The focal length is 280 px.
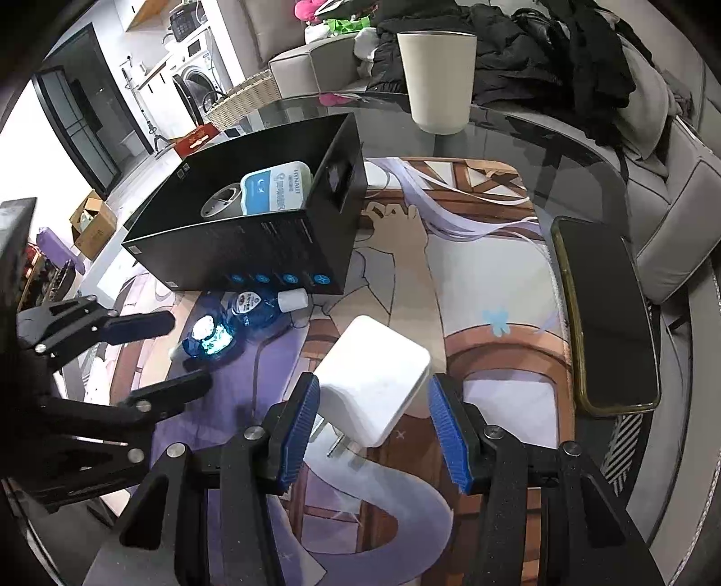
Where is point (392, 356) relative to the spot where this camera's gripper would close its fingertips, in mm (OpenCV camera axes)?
(8, -16, 0)

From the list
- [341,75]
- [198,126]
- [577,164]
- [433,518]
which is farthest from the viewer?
[198,126]

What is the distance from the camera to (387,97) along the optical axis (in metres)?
0.37

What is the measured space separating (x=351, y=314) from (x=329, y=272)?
0.101ft

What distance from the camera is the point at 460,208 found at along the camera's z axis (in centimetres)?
20.1

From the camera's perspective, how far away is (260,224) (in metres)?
0.12

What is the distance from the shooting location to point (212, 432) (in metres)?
0.14

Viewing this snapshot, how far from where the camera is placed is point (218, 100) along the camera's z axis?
2.814ft

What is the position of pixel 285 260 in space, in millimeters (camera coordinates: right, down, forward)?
(-49, -29, 149)

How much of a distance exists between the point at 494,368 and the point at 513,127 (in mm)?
352

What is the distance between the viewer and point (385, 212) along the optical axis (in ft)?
0.68

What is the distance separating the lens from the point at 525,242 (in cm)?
17.8

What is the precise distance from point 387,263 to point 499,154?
199mm

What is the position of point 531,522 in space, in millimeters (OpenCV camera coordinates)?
(82, 109, 95)

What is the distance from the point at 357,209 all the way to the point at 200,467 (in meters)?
0.19

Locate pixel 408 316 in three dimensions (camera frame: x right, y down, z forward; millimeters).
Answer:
(21, 2, 164)

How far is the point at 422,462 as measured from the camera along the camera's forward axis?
0.409 feet

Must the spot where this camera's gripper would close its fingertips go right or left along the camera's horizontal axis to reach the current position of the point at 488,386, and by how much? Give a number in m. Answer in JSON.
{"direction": "right", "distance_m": 0.061}

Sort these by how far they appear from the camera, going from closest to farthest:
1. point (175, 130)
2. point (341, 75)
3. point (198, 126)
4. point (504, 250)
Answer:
point (504, 250) → point (341, 75) → point (198, 126) → point (175, 130)

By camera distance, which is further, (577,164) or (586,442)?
(577,164)

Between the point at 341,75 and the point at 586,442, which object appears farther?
the point at 341,75

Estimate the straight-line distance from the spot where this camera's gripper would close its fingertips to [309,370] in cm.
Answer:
4.7

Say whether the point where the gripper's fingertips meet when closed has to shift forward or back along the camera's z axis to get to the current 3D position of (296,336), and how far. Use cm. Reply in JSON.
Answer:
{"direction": "forward", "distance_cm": 3.9}

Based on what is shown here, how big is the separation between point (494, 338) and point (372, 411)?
8.2 cm

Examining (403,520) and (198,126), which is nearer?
(403,520)

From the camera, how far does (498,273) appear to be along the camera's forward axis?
0.556ft
